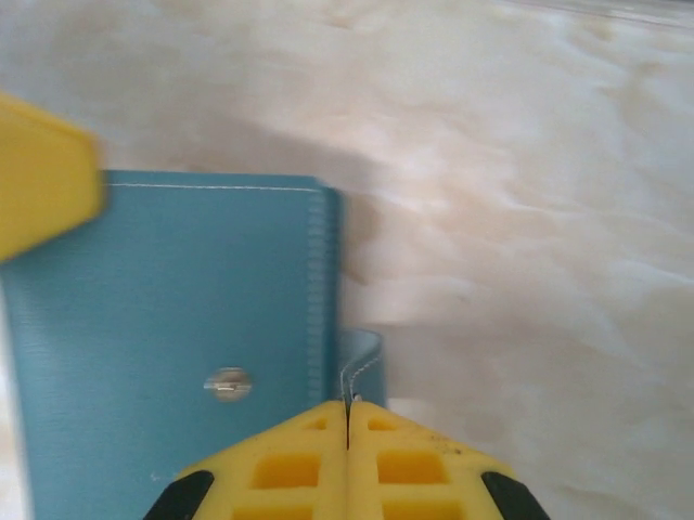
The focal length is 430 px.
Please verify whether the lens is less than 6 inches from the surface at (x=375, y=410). Yes.
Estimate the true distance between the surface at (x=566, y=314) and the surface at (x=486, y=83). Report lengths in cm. About 7.9 centimetres apart.
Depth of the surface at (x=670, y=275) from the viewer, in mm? 121 millimetres.
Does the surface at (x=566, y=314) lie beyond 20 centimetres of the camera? No.
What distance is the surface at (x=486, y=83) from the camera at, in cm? Approximately 14.1 centimetres.
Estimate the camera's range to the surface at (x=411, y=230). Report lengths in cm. That's 13.8 centimetres.
